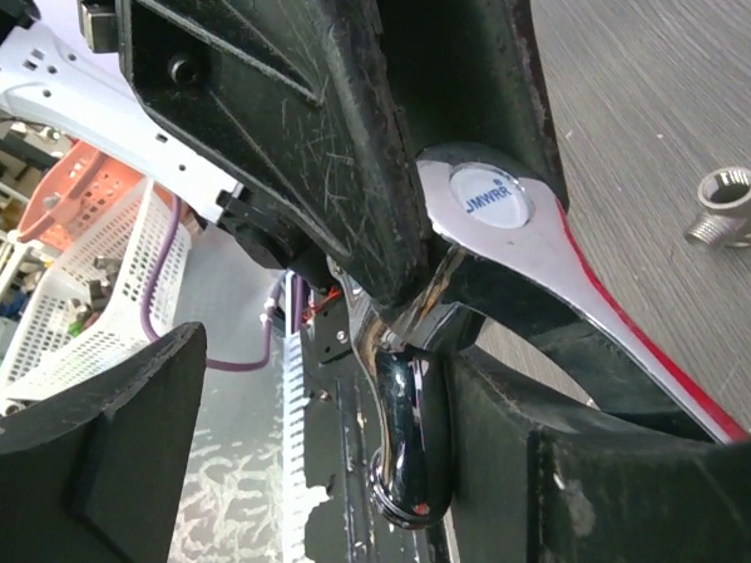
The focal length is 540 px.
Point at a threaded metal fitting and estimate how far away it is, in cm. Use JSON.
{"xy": [734, 223], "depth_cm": 28.0}
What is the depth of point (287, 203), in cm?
10.5
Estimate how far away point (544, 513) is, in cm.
7.1
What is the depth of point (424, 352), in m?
0.106
